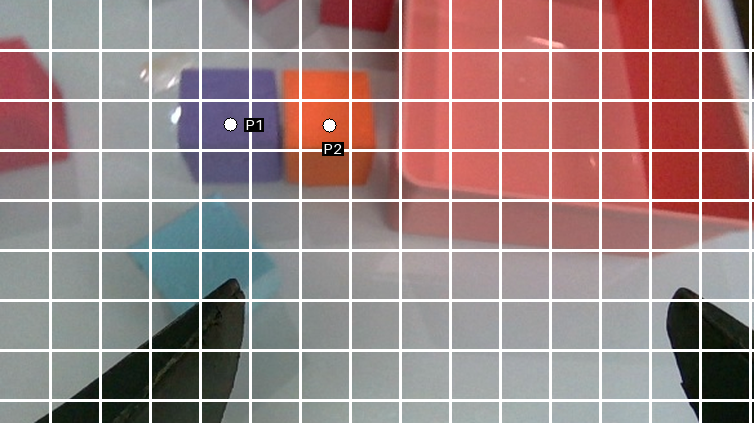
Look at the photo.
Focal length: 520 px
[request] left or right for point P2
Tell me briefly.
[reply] Hmm, left.
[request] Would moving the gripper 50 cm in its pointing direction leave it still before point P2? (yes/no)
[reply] no
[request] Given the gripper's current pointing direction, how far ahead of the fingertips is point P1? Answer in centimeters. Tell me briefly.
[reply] About 20.9 cm, forward only.
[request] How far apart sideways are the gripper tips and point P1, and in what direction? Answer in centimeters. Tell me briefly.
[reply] 11.8 cm left or so.
